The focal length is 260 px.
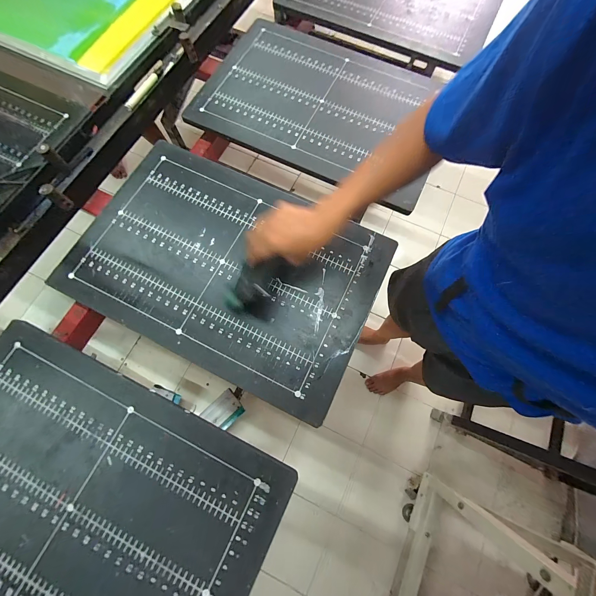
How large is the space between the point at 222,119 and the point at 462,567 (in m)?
2.03

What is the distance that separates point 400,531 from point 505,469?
0.61 metres

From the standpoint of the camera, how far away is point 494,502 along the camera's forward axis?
1302 millimetres

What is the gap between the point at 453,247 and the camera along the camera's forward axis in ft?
1.72

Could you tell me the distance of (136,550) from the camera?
39.5 cm

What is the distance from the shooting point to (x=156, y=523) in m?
0.41

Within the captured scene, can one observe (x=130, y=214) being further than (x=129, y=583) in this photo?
Yes

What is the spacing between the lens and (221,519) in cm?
40.5

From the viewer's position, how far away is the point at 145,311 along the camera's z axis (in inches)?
19.48

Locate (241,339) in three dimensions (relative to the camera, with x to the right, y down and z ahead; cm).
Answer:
(-10.6, 7.7, 48.2)

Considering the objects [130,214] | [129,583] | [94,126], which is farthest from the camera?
[94,126]

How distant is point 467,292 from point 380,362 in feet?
3.27

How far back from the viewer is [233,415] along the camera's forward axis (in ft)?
3.77

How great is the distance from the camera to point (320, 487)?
3.890 ft

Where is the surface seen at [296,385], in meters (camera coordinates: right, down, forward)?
(-0.002, 0.158, 0.460)

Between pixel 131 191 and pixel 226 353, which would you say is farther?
pixel 131 191

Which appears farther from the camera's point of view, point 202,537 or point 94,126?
point 94,126

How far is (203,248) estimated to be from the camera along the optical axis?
1.747 ft

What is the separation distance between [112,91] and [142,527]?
95.0 centimetres

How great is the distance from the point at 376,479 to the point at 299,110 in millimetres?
1511

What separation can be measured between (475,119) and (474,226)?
1529 millimetres

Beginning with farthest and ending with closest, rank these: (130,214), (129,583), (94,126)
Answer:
1. (94,126)
2. (130,214)
3. (129,583)

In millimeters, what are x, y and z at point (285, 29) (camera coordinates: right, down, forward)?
(-36, -777, 742)
